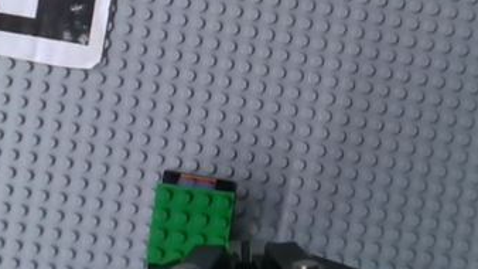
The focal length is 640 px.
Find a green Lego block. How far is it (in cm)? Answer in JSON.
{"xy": [191, 211], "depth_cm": 26.4}
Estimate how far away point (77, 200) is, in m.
0.28
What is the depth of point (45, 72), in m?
0.28
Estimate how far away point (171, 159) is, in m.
0.29
